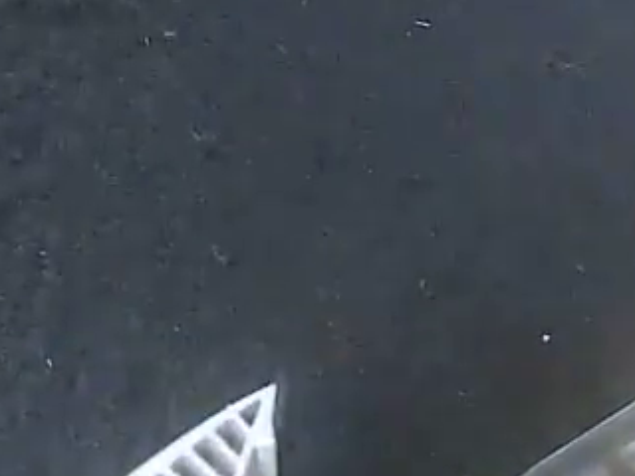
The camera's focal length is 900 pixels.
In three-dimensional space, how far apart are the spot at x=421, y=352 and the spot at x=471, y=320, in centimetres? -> 1.5 cm
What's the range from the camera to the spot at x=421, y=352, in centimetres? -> 20.4 cm
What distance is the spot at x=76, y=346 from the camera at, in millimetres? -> 189 mm
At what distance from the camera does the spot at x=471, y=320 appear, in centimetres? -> 21.0 cm
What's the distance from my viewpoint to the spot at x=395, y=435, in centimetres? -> 19.4 cm
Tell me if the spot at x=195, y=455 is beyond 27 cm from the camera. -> No
